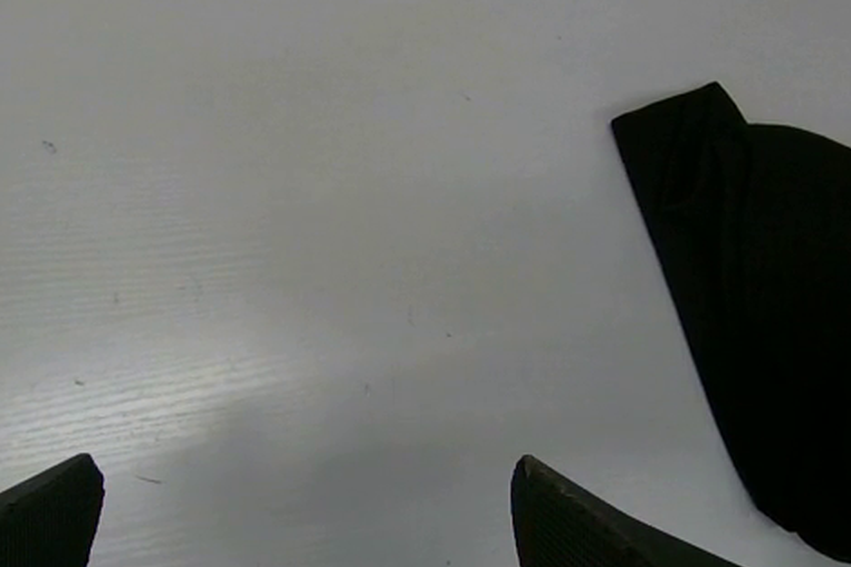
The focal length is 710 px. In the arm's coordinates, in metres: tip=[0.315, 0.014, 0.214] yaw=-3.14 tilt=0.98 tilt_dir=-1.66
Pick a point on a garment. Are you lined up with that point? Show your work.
Garment: at (777, 227)
Going straight down, the gripper lands at: (263, 458)
Offset right in the image ≈ 0.279 m
Offset up in the image ≈ 0.130 m
Image right, in the arm's axes = (cos(yaw), sin(yaw)) = (cos(-3.14), sin(-3.14)) = (-1.000, -0.002)
Image up, in the arm's axes = (-sin(yaw), cos(yaw)) = (0.002, -1.000)
Move = offset right * image right + offset up * image up = 0.279 * (-1.000, -0.002) + 0.130 * (0.002, -1.000) = (-0.279, -0.131) m
Goal = tip + move = (0.315, 0.014) + (-0.279, -0.131) = (0.036, -0.117) m
Distance to move = sqrt((-0.279)^2 + (-0.131)^2) = 0.308 m
Lined up (within 0.02 m)? 0.308 >= 0.02, so no
